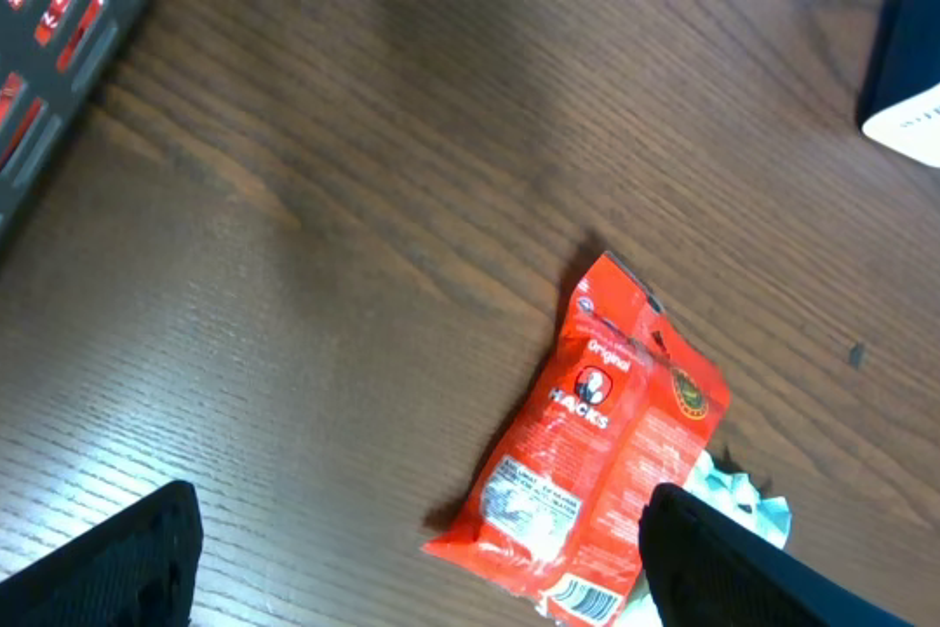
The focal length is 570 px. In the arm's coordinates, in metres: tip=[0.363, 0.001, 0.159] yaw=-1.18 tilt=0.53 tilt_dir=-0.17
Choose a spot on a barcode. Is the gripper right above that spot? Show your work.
Barcode: pixel (580, 598)
Spot straight below the gripper: (303, 382)
Gap right in the picture ≈ 0.127 m
Gap up in the picture ≈ -0.103 m
Picture right, in the arm's axes = (cos(yaw), sin(yaw)) = (cos(-1.18), sin(-1.18)) = (0.381, -0.925)
Picture up, in the arm's axes = (-sin(yaw), cos(yaw)) = (0.925, 0.381)
Move = gap right × picture right + gap up × picture up = 0.127 × (0.381, -0.925) + (-0.103) × (0.925, 0.381) = (-0.047, -0.157) m
Target = tip + move = (0.363, 0.001) + (-0.047, -0.157) = (0.316, -0.156) m
Length of the move = √((-0.047)² + (-0.157)²) = 0.164 m
Lined up (within 0.02 m)? 0.164 ≥ 0.02, so no
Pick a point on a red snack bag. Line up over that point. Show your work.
Red snack bag: pixel (618, 417)
Spot straight below the gripper: (303, 382)
Gap right in the picture ≈ 0.141 m
Gap up in the picture ≈ -0.016 m
Picture right, in the arm's axes = (cos(yaw), sin(yaw)) = (cos(-1.18), sin(-1.18)) = (0.381, -0.925)
Picture up, in the arm's axes = (-sin(yaw), cos(yaw)) = (0.925, 0.381)
Move = gap right × picture right + gap up × picture up = 0.141 × (0.381, -0.925) + (-0.016) × (0.925, 0.381) = (0.039, -0.137) m
Target = tip + move = (0.363, 0.001) + (0.039, -0.137) = (0.402, -0.136) m
Length of the move = √(0.039² + (-0.137)²) = 0.142 m
Lined up before moving (within 0.02 m)? 0.142 ≥ 0.02, so no
